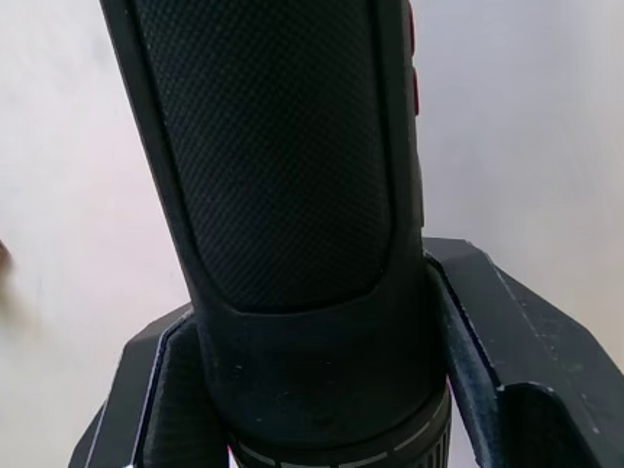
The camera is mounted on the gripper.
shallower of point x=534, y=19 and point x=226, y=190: point x=226, y=190
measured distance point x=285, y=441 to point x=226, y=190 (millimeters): 36
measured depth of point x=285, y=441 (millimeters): 74
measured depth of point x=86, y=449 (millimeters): 64
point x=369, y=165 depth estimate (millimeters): 62
